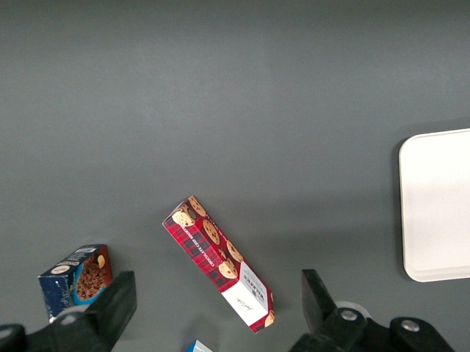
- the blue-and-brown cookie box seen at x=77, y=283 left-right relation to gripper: left
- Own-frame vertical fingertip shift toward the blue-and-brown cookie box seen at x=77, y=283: down
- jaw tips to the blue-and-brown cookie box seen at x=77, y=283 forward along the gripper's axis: 254 mm
